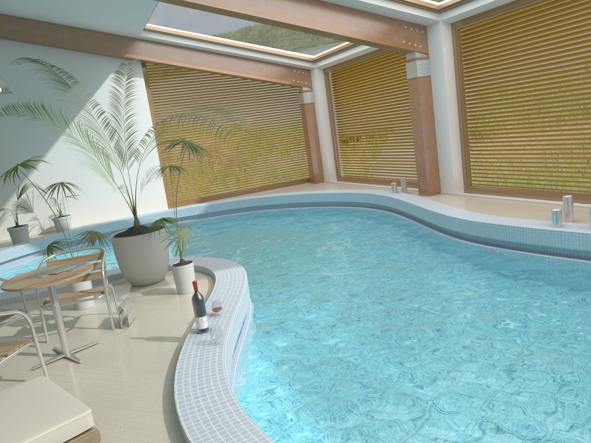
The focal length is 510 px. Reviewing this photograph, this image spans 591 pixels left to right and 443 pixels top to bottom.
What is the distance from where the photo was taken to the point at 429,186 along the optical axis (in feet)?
31.5

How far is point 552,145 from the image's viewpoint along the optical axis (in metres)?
7.84

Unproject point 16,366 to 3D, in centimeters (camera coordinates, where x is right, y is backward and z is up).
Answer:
(-232, -426, -121)

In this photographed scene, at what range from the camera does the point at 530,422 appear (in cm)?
301

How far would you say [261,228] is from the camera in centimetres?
1017

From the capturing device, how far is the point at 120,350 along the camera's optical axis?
14.1 feet

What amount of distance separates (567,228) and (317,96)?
891cm

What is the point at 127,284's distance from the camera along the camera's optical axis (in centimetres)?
636

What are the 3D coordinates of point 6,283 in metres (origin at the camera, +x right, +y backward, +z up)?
(-2.32, -4.10, -0.50)

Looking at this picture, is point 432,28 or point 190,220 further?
point 190,220

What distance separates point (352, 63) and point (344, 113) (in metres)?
1.63

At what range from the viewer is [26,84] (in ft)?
37.5

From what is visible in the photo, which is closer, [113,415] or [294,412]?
[113,415]

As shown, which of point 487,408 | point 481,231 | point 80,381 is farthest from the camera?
point 481,231

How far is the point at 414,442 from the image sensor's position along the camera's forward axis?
9.76 ft

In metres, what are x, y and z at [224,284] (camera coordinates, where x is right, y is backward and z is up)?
(-0.76, -5.49, -0.68)

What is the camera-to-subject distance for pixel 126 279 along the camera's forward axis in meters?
6.21

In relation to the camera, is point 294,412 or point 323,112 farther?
point 323,112

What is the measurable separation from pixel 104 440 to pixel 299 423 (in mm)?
1190

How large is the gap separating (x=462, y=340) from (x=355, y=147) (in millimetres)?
9547

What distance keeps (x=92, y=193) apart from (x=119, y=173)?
2.57ft

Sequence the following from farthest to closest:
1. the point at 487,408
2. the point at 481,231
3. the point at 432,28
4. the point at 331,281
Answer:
the point at 432,28, the point at 481,231, the point at 331,281, the point at 487,408

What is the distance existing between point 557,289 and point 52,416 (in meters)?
4.46
